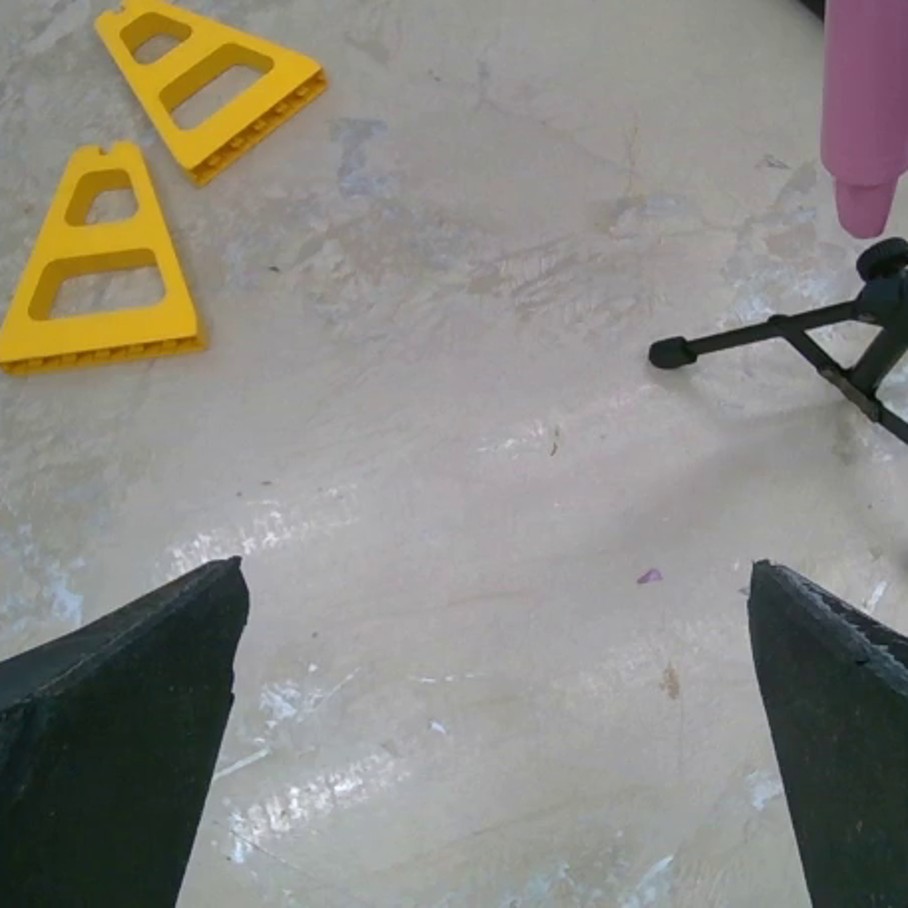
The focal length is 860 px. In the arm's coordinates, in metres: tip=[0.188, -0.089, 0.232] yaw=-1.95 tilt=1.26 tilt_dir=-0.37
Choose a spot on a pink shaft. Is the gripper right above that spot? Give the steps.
Pink shaft: at (885, 6)
Going straight down, the gripper lands at: (526, 717)
Offset right in the image ≈ 0.103 m
Offset up in the image ≈ 0.168 m
Image right, in the arm's axes = (cos(yaw), sin(yaw)) = (cos(-1.95), sin(-1.95)) = (-0.370, -0.929)
Image up, in the arm's axes = (-sin(yaw), cos(yaw)) = (0.929, -0.370)
Move = offset right · image right + offset up · image up = 0.103 · (-0.370, -0.929) + 0.168 · (0.929, -0.370) = (0.118, -0.158) m
New position = tip + move = (0.188, -0.089) + (0.118, -0.158) = (0.306, -0.247) m
Length of the move = √(0.118² + (-0.158)²) = 0.197 m
Lined up (within 0.02 m)? 0.197 ≥ 0.02, so no
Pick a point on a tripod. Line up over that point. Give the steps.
Tripod: at (907, 301)
Going straight down, the gripper lands at: (526, 717)
Offset right in the image ≈ 0.144 m
Offset up in the image ≈ 0.138 m
Image right, in the arm's axes = (cos(yaw), sin(yaw)) = (cos(-1.95), sin(-1.95)) = (-0.370, -0.929)
Image up, in the arm's axes = (-sin(yaw), cos(yaw)) = (0.929, -0.370)
Move = offset right · image right + offset up · image up = 0.144 · (-0.370, -0.929) + 0.138 · (0.929, -0.370) = (0.075, -0.185) m
New position = tip + move = (0.188, -0.089) + (0.075, -0.185) = (0.263, -0.274) m
Length of the move = √(0.075² + (-0.185)²) = 0.200 m
Lined up before the move (within 0.02 m)? 0.200 ≥ 0.02, so no
